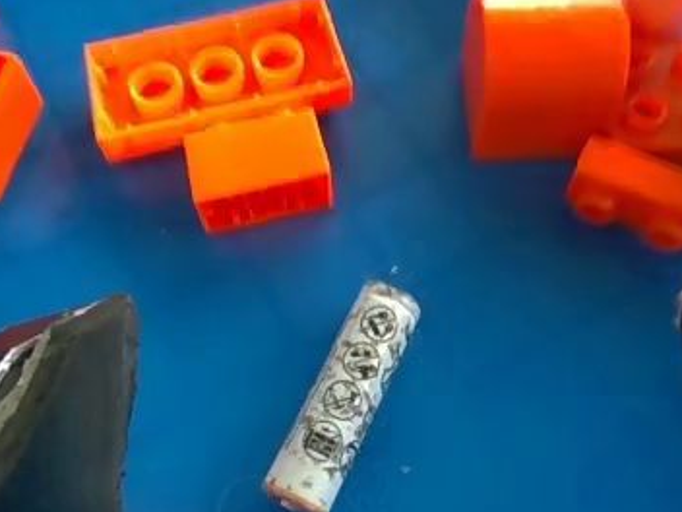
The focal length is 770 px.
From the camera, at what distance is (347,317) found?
166 millimetres

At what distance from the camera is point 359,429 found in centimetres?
14.9

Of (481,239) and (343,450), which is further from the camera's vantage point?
(481,239)

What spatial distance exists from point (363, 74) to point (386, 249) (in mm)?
51

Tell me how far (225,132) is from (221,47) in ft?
0.103

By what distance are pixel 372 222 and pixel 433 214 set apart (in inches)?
0.55

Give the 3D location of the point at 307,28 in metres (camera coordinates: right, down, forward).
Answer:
(-0.009, -0.058, 0.192)

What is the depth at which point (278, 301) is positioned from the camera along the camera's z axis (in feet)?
0.552

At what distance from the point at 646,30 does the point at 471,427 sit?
0.105 meters

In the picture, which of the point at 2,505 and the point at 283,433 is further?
the point at 283,433

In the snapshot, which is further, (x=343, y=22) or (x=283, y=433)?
(x=343, y=22)

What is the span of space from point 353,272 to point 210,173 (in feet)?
0.127

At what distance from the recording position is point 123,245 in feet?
0.575

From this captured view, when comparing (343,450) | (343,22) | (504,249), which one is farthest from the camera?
(343,22)

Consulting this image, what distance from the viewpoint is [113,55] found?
7.34 inches

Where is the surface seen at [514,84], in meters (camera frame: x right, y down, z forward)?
(0.037, -0.037, 0.164)

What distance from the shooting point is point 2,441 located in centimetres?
6.3

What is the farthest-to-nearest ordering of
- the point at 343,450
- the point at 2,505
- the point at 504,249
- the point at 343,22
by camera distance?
the point at 343,22 > the point at 504,249 > the point at 343,450 > the point at 2,505

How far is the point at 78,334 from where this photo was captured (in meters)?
0.078

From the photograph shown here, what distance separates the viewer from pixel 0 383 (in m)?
0.069

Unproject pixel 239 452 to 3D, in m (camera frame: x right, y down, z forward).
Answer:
(-0.021, 0.040, 0.154)

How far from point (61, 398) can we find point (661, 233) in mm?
135

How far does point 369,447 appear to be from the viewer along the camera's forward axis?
0.154 metres
